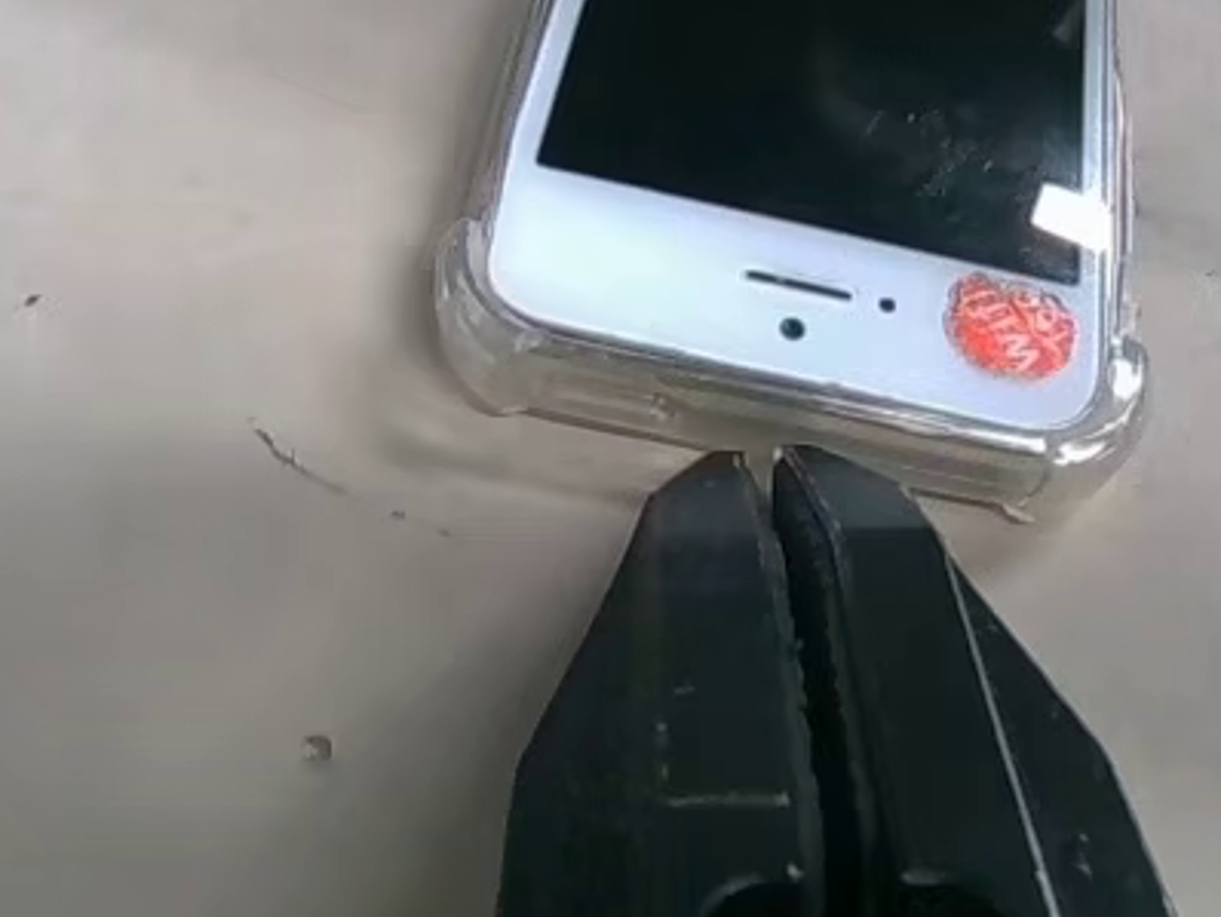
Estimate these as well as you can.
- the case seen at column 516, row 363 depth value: 10.4 centimeters.
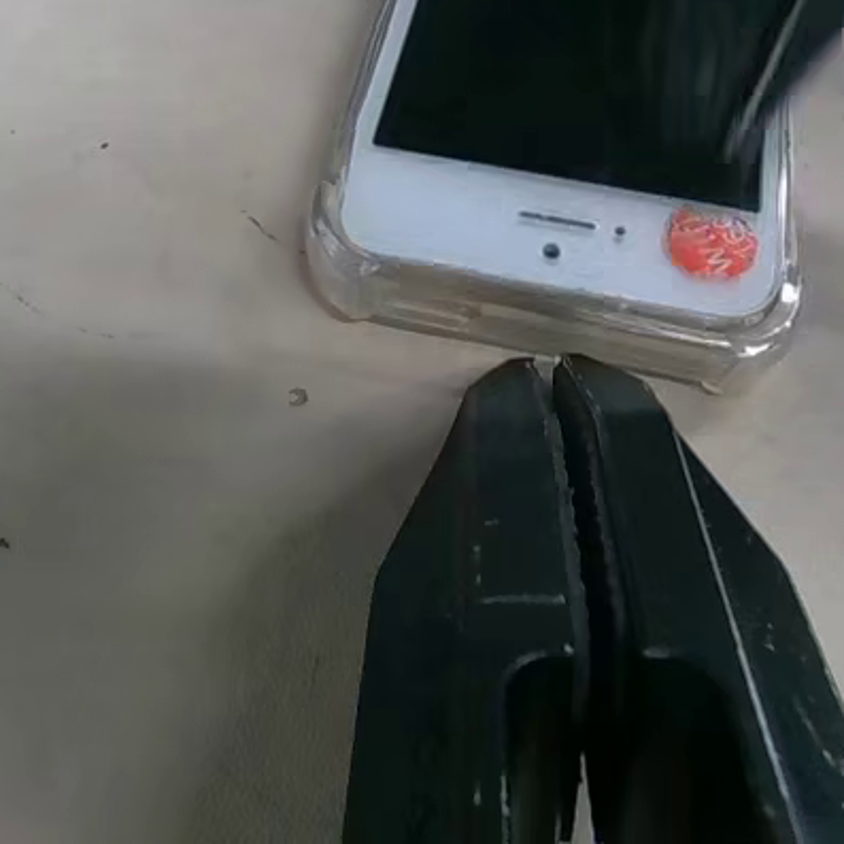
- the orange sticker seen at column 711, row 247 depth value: 10.3 centimeters.
